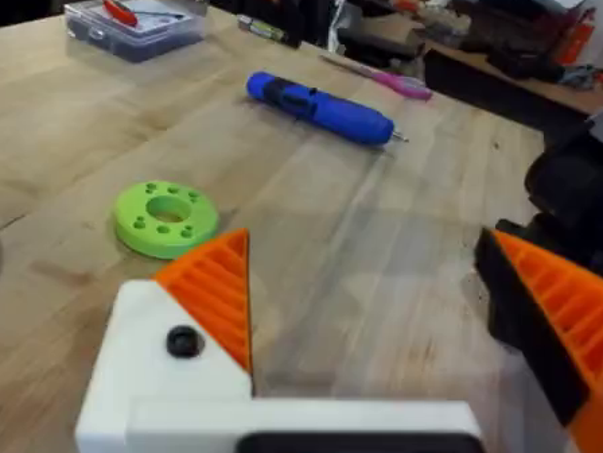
Query: Distance from the spot at (76,391) to the spot at (370,115) (centimetres)?
Result: 49.5 centimeters
Query: Distance from the spot at (261,335) to the spot at (150,170) (centimetres)?
Result: 22.2 centimeters
Query: Distance from the spot at (277,244) to the spot at (98,401) (centimetres)?
Result: 32.6 centimeters
Query: How much further away from here is the spot at (76,391) than the spot at (98,401) (centimetres)?
Result: 15.6 centimeters
